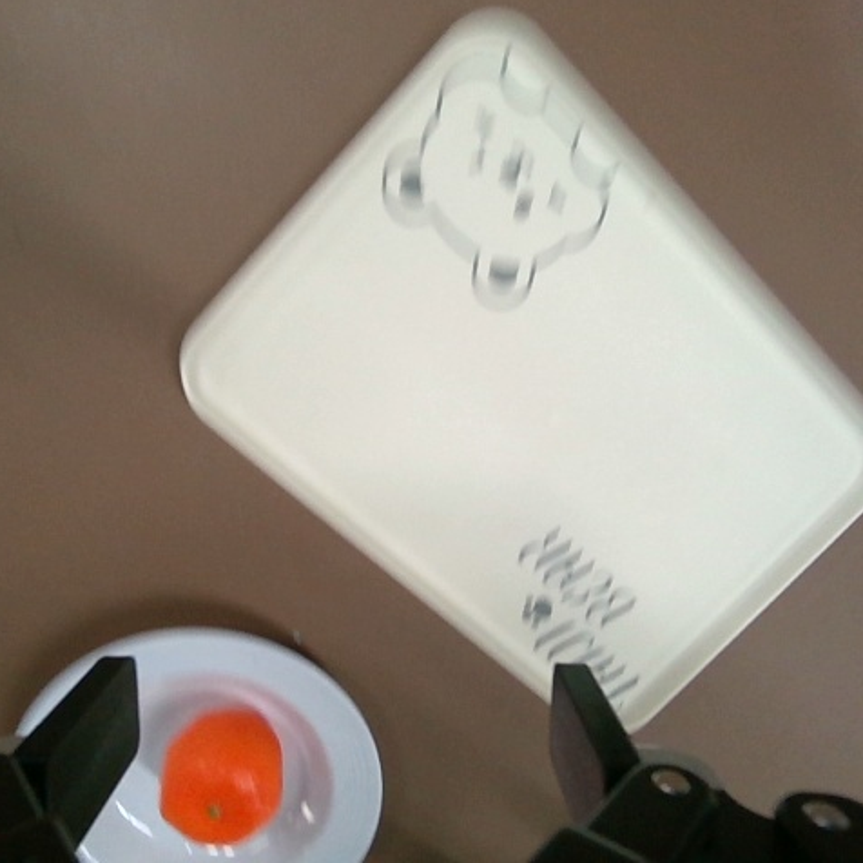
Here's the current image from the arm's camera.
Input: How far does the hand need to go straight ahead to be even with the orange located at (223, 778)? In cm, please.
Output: 21.9 cm
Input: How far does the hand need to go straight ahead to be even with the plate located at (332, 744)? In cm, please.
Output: 24.6 cm
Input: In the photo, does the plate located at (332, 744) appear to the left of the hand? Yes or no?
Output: yes
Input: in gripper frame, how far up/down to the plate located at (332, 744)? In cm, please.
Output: 14.6 cm down
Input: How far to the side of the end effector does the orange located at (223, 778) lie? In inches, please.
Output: 3.3 in left
